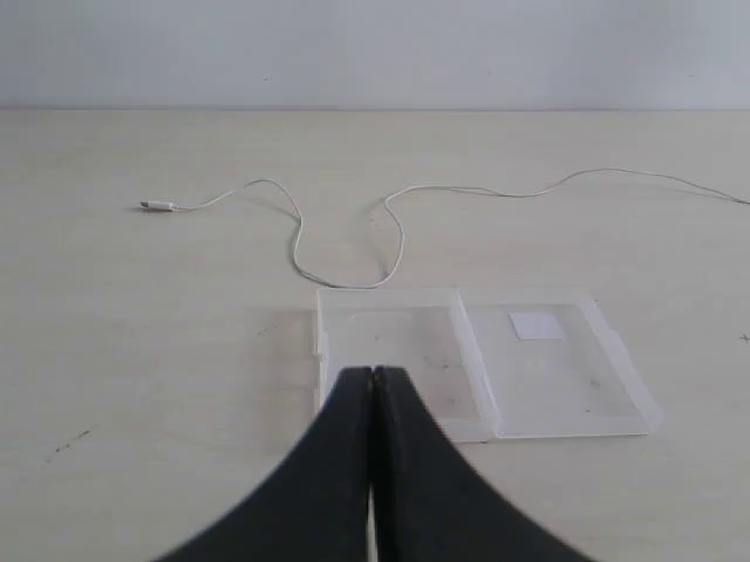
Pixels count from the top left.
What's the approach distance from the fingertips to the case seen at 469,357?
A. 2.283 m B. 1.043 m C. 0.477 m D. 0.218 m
D

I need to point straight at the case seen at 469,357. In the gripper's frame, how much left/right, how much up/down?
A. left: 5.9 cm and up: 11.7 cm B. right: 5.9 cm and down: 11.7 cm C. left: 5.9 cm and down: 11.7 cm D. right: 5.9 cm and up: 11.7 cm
B

